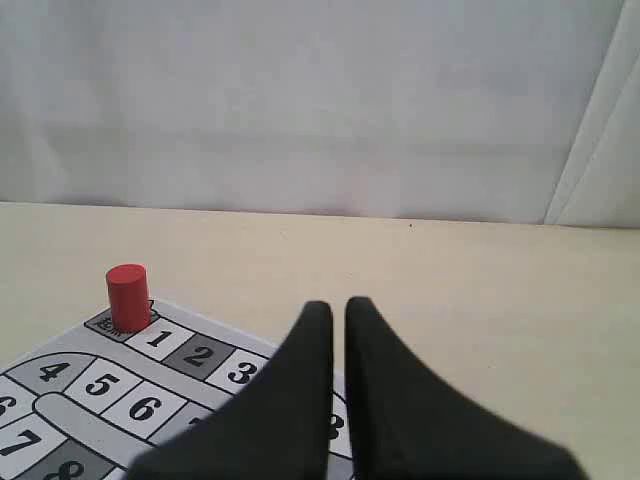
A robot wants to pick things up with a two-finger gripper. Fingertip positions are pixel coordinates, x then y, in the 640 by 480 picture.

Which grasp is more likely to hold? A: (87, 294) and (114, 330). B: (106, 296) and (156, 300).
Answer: B

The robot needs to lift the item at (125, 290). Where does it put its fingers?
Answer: [[97, 307], [160, 295]]

